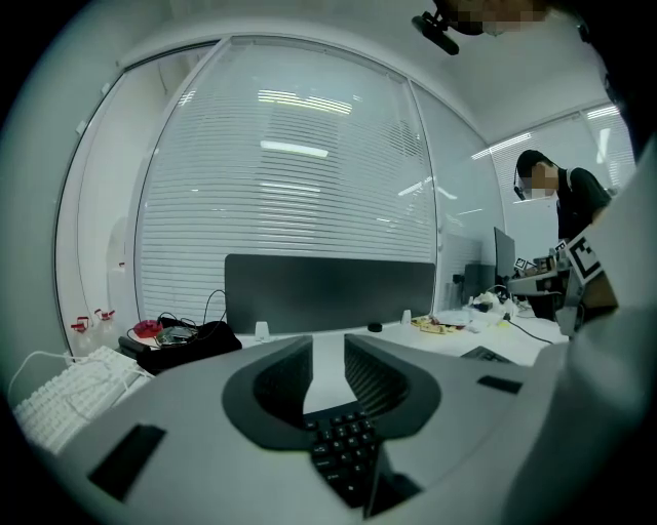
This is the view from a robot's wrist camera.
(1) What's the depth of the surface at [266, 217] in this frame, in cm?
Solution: Approx. 44.3cm.
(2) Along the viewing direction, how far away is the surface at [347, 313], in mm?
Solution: Approx. 491mm.
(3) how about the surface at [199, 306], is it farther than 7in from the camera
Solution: Yes.
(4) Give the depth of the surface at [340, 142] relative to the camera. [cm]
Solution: Approx. 51.2cm.
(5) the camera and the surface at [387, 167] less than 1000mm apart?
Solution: Yes.
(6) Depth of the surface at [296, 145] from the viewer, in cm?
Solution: Approx. 46.2cm.
